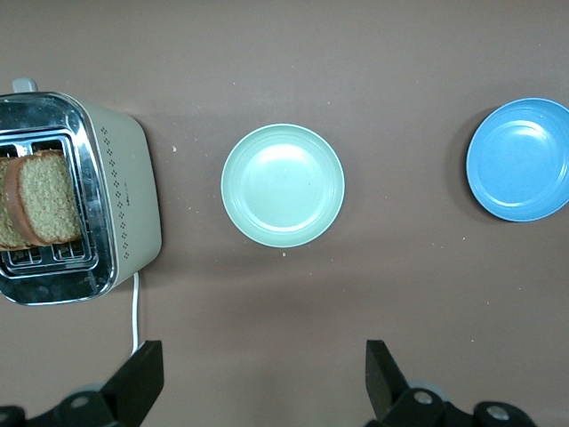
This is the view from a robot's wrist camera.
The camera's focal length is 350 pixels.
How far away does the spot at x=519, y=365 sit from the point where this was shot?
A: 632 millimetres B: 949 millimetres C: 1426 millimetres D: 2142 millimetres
A
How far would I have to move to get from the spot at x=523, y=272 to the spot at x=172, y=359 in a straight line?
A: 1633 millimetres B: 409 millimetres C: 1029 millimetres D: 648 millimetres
D
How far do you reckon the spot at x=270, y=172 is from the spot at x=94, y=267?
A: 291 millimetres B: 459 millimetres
A
